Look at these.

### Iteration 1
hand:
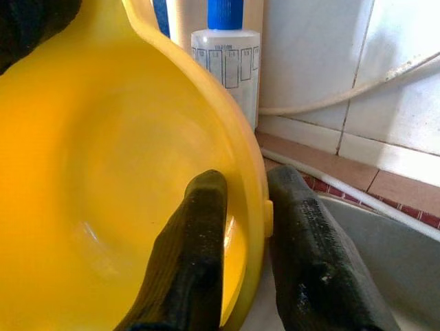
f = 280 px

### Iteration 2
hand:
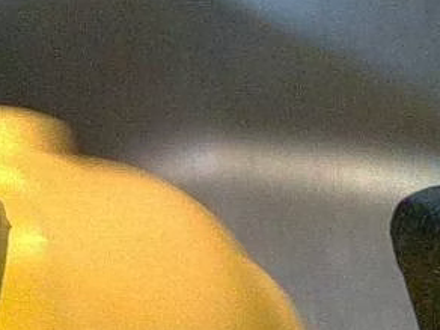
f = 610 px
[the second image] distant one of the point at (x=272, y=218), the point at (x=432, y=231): point at (x=272, y=218)
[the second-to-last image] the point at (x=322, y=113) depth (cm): 36.9
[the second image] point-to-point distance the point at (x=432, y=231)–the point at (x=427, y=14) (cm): 16.4
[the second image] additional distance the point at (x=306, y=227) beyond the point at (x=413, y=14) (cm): 6.7
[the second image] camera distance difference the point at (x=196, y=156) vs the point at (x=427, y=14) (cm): 7.9
